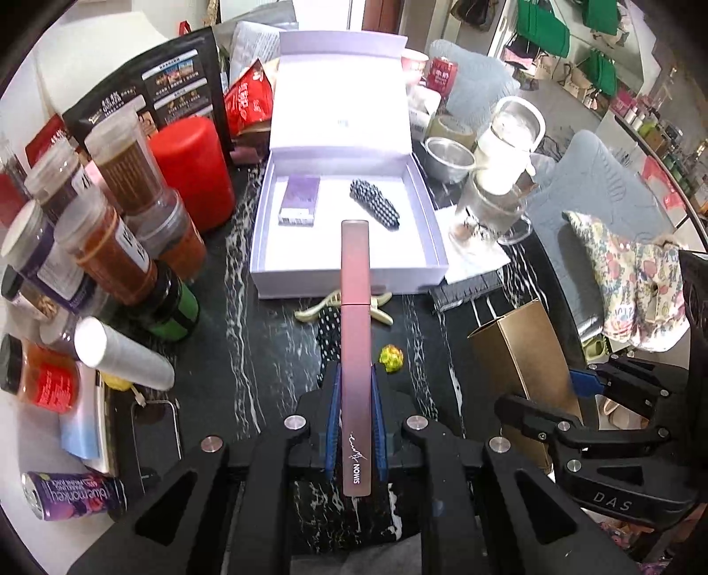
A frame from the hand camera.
The surface at <139, 390> and the surface at <320, 433>: distance? Give it in cm. The distance is about 30.9 cm.
The surface at <153, 173> and the surface at <548, 186>: distance? Give it in cm. The distance is about 76.7 cm.
The surface at <257, 461> and the surface at <244, 355>: distance? Give it in cm. The distance is about 24.2 cm.
Camera-to-surface at <257, 461> range? Give it in cm. It's roughly 6.0 cm from the lens.
